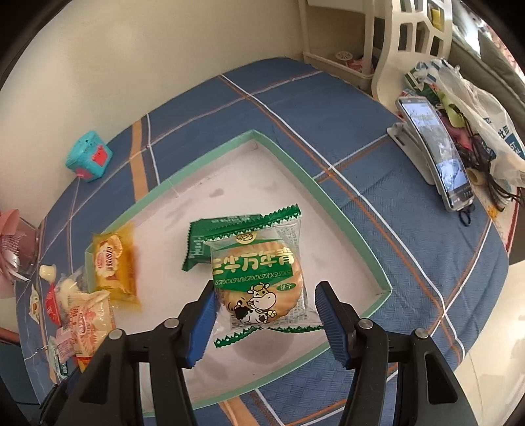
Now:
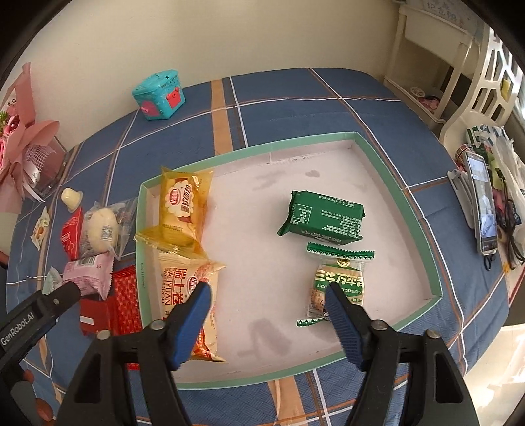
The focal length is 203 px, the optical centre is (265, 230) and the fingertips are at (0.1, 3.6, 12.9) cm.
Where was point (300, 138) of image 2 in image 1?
[197, 160]
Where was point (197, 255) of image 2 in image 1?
[135, 303]
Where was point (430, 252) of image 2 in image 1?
[369, 238]
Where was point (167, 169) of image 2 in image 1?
[96, 235]
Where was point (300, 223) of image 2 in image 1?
[197, 256]
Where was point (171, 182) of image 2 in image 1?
[98, 247]
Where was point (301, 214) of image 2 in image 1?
[196, 246]
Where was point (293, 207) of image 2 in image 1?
[190, 240]
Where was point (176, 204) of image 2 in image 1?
[102, 267]
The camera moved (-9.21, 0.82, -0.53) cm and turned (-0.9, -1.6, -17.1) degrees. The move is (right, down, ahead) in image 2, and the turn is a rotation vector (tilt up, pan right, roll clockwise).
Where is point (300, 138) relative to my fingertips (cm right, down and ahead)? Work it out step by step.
Match in image 1: (197, 160)
Lens distortion: too large to triangulate
Depth by eye ≈ 22.5 cm
Right of the camera ≈ 4.3 cm
Down from the camera ≈ -11.3 cm
From the fingertips = (right, down, depth) - fingertips = (4.3, -11.3, 22.5) - (0.1, 3.6, 12.9) = (4.2, -14.9, 9.6) cm
Between the fingers? no
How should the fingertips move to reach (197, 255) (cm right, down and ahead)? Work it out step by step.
Match in image 1: (135, 303)
Lens distortion: too large to triangulate
Depth by eye ≈ 18.3 cm
Right of the camera ≈ -6.4 cm
Down from the camera ≈ 2.4 cm
From the fingertips = (right, down, depth) - fingertips = (-6.4, 2.4, 18.3) - (0.1, 3.6, 12.9) = (-6.5, -1.2, 5.4) cm
Between the fingers? no
